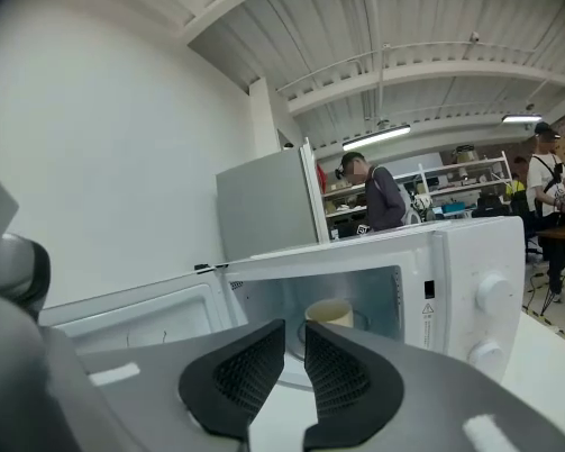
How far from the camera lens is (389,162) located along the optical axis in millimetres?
3297

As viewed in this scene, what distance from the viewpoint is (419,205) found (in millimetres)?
1355

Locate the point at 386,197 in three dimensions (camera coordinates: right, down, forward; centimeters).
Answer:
(73.0, -21.4, 106.4)

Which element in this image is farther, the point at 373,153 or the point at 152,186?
the point at 373,153

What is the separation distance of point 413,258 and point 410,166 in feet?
13.779

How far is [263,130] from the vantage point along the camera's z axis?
152.4 centimetres

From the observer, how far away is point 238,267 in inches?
10.81

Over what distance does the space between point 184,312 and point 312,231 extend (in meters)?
0.585

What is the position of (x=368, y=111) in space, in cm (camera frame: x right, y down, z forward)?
(133.8, -186.8, 227.0)

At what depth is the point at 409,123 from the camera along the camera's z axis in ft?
8.150

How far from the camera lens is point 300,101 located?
1947mm

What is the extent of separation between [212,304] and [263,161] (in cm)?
71.6

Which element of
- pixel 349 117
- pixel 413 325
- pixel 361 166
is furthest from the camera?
pixel 349 117

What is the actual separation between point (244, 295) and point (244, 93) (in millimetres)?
2020

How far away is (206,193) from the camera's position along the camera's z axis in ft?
3.154

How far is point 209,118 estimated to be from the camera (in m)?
1.092

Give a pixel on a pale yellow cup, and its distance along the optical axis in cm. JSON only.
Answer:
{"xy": [329, 314], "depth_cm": 27.4}

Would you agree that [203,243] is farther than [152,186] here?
Yes
